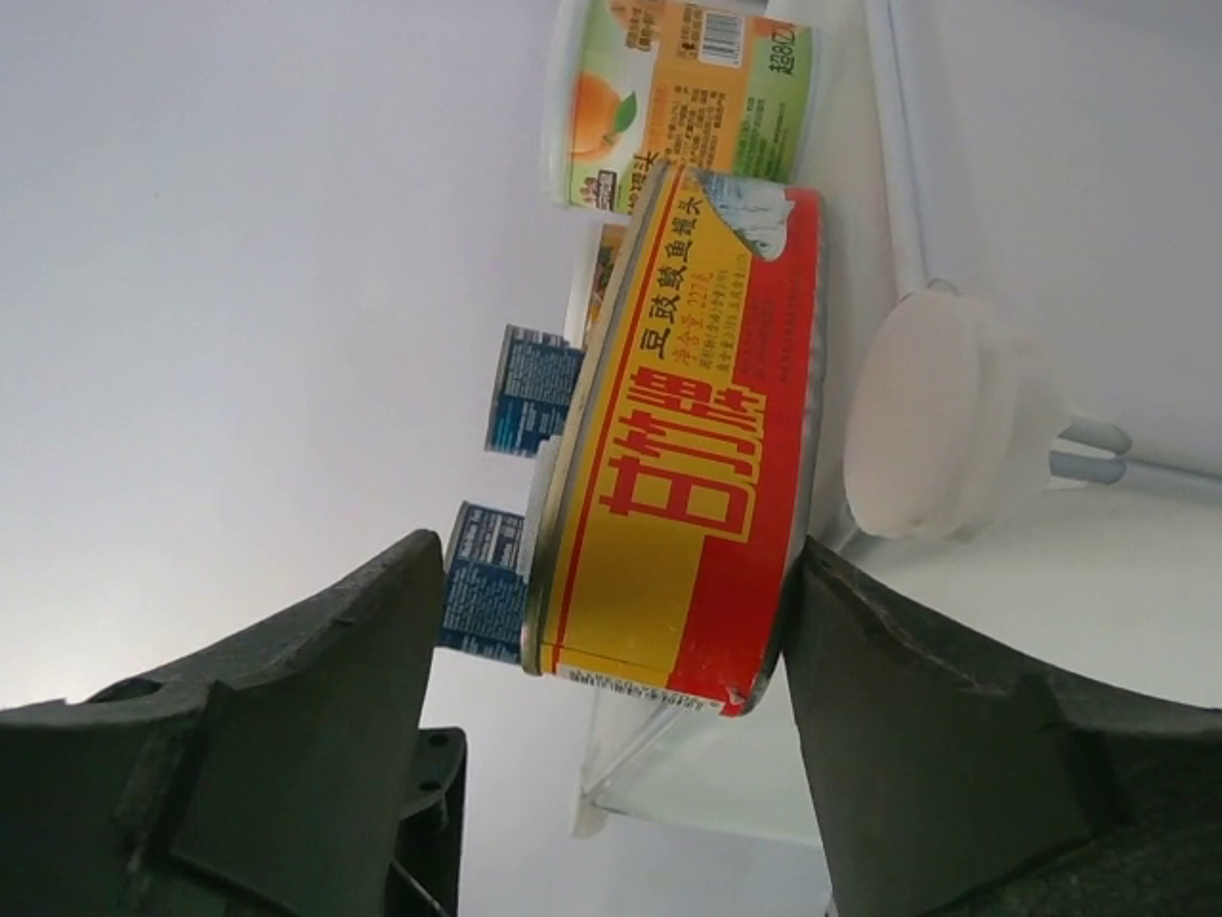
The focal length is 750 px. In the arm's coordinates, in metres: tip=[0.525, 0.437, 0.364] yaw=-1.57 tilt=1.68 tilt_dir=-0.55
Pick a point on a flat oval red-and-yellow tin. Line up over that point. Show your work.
Flat oval red-and-yellow tin: at (678, 449)
Going straight down, the gripper lands at: (1105, 631)
Gap right in the picture ~ 0.026 m, after correcting for the viewing angle (in raw pixels, the point is left of the landing spot)
Gap up in the picture ~ -0.015 m, after correcting for the viewing angle (in raw pixels, the point is above the landing spot)
Picture right, in the arm's axes = (cos(yaw), sin(yaw)) = (cos(-1.57), sin(-1.57)) = (0.001, -1.000)
Picture up, in the arm's axes = (-sin(yaw), cos(yaw)) = (1.000, 0.001)
Move = gap right * picture right + gap up * picture up = 0.026 * (0.001, -1.000) + (-0.015) * (1.000, 0.001) = (-0.015, -0.026) m
Goal = tip + move = (0.525, 0.437) + (-0.015, -0.026) = (0.510, 0.411) m
Distance to move = sqrt((-0.015)**2 + (-0.026)**2) = 0.030 m
Lined up before the move (within 0.02 m)? 0.030 >= 0.02, so no
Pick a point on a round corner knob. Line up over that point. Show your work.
Round corner knob: at (936, 440)
Going straight down, the gripper lands at: (1105, 631)
Gap right in the picture ~ 0.043 m, after correcting for the viewing angle (in raw pixels, the point is left of the landing spot)
Gap up in the picture ~ -0.044 m, after correcting for the viewing angle (in raw pixels, the point is above the landing spot)
Picture right, in the arm's axes = (cos(yaw), sin(yaw)) = (cos(-1.57), sin(-1.57)) = (0.001, -1.000)
Picture up, in the arm's axes = (-sin(yaw), cos(yaw)) = (1.000, 0.001)
Move = gap right * picture right + gap up * picture up = 0.043 * (0.001, -1.000) + (-0.044) * (1.000, 0.001) = (-0.044, -0.043) m
Goal = tip + move = (0.525, 0.437) + (-0.044, -0.043) = (0.481, 0.394) m
Distance to move = sqrt((-0.044)**2 + (-0.043)**2) = 0.062 m
Lined up before the move (within 0.02 m)? 0.062 >= 0.02, so no
